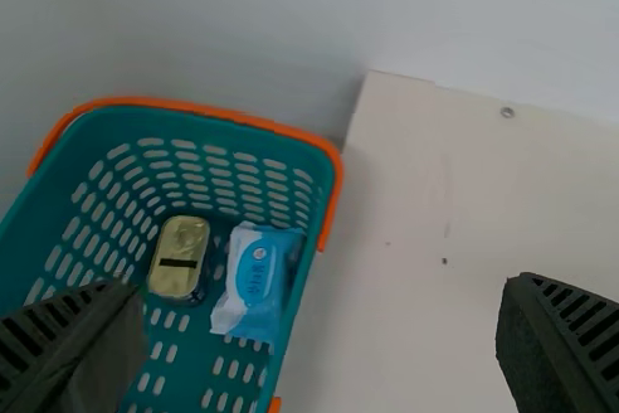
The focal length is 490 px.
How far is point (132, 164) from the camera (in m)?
0.539
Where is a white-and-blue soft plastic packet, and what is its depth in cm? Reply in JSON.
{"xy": [247, 311], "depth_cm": 54.1}
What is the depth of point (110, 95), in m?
0.632
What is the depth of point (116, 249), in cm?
54.5
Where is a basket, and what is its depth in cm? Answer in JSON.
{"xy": [123, 165], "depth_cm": 53.0}
